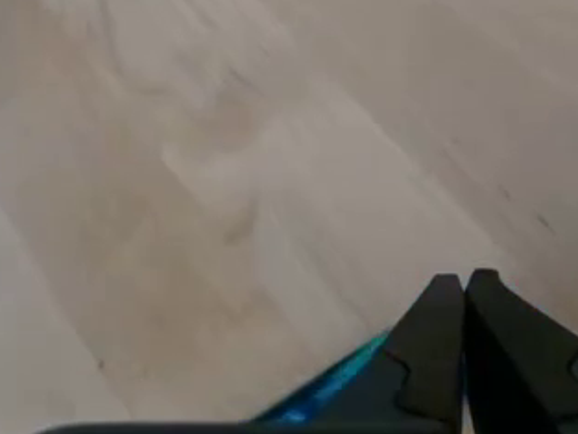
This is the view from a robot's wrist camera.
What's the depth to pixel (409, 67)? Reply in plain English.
Along the camera's viewing axis, pixel (409, 67) is 0.139 m out.
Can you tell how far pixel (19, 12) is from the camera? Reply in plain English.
From the lens, pixel (19, 12) is about 0.206 m away.
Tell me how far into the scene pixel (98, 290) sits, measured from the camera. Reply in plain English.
Looking through the camera, pixel (98, 290) is about 0.174 m away.
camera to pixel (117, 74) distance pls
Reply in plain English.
Pixel (117, 74) has a depth from the camera of 0.183 m.
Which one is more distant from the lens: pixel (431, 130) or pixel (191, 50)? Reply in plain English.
Of pixel (431, 130) and pixel (191, 50), the camera is farther from pixel (191, 50).
